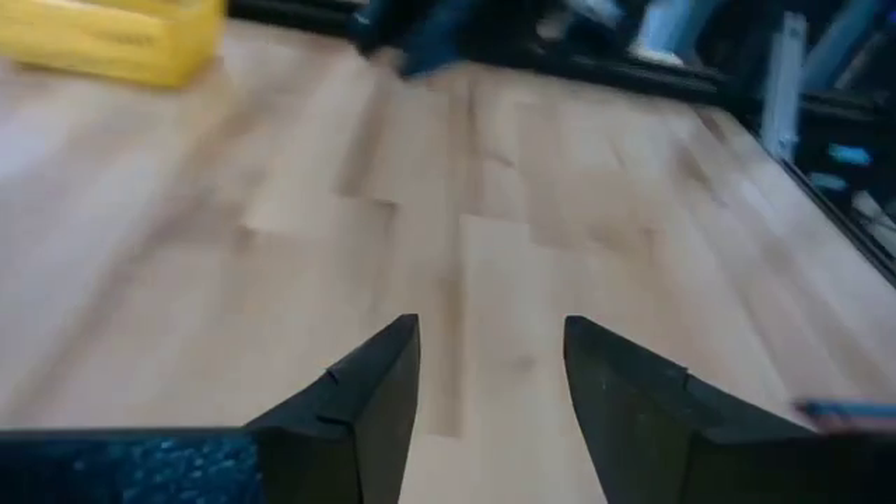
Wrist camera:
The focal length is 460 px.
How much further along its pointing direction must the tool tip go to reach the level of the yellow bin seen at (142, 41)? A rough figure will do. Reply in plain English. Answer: Something like 261 millimetres.
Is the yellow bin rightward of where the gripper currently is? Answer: no
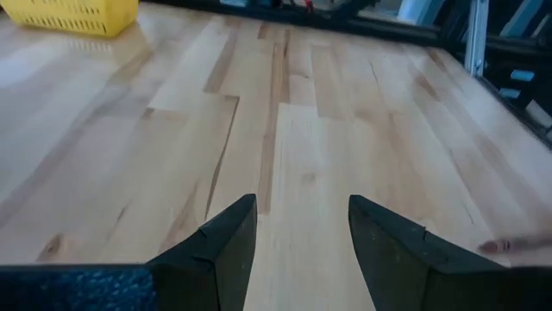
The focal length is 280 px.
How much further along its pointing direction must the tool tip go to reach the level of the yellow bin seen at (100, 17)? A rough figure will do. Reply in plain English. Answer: Something like 296 millimetres.
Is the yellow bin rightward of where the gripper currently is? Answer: no
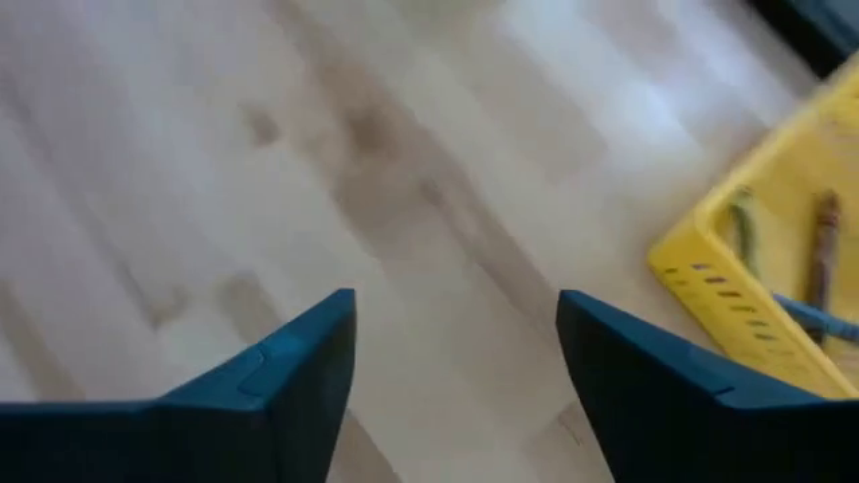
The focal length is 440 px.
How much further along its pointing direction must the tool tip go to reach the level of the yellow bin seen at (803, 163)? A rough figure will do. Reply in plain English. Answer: Something like 136 millimetres.
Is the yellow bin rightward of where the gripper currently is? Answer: yes
